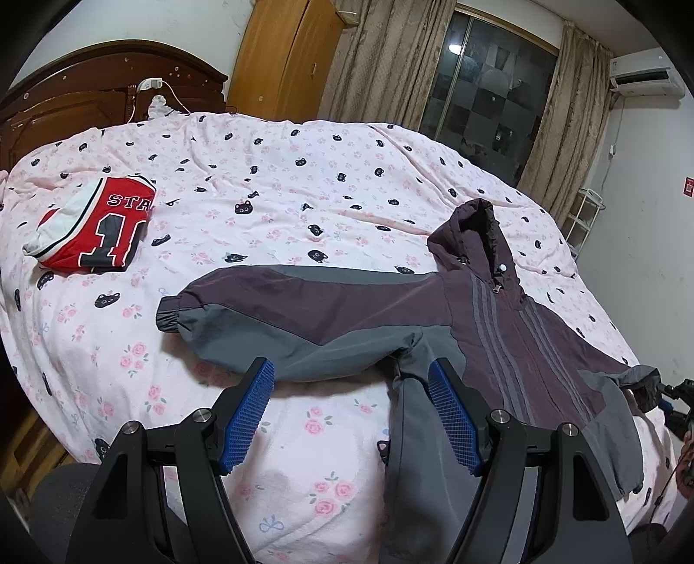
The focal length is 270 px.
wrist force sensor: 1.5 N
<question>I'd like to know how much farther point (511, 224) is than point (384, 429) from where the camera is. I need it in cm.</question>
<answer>60.1 cm</answer>
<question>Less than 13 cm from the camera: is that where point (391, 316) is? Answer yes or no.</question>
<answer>no</answer>
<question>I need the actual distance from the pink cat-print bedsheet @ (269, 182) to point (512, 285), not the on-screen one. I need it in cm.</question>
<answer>59.4 cm</answer>
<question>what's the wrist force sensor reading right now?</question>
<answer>1.5 N</answer>
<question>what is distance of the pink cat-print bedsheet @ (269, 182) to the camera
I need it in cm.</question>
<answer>61.6 cm</answer>
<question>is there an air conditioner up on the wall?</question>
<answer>yes, there's a white one high on the right-hand wall.</answer>
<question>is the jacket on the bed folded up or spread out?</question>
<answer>spread out, sleeves extended</answer>
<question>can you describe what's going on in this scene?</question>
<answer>it's a bedroom seen from behind a gripper with blue pads on its jaws. a purple and grey jacket is laid out on a bed with a floral, cat-print sheet, and a red, white and black bundle of fabric sits off to the left. behind the bed there's a wooden cabinet, a window with curtains and an air conditioner.</answer>
